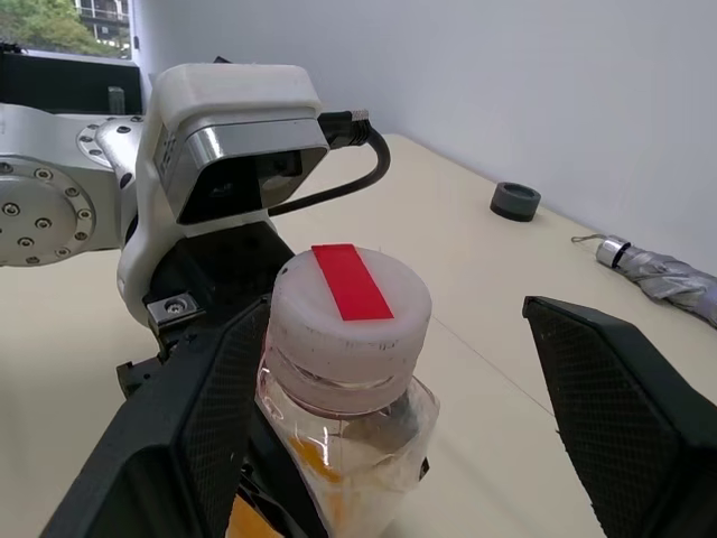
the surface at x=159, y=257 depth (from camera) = 0.17 m
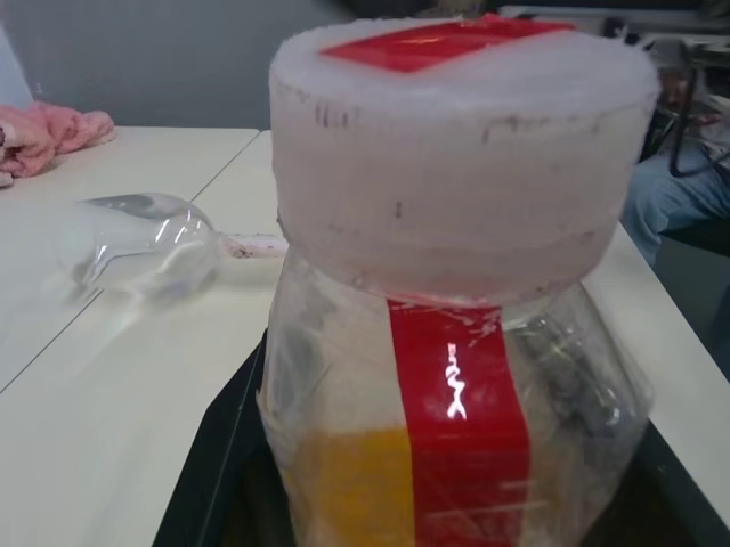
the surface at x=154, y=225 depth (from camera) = 0.28 m
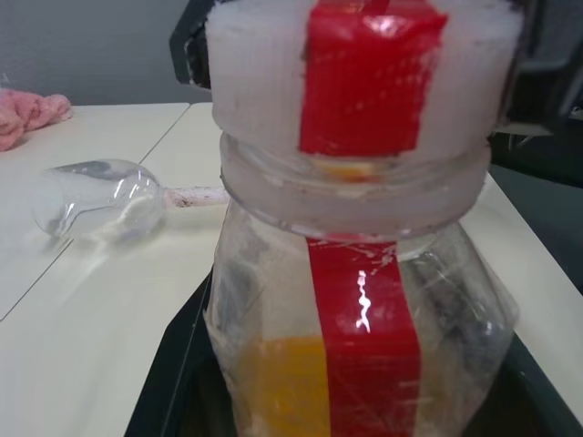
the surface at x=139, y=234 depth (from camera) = 0.30 m
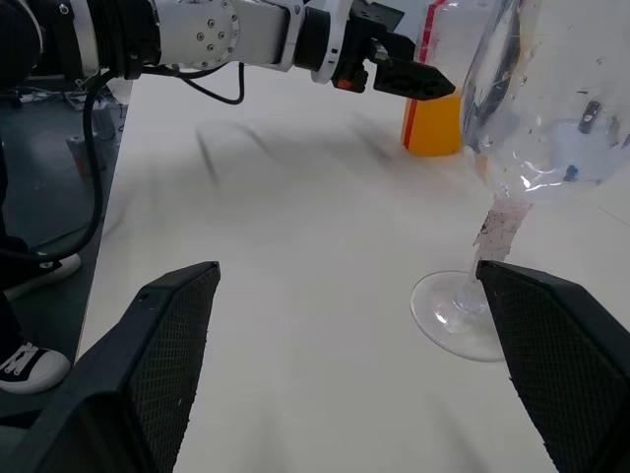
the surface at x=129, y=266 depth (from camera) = 0.26 m
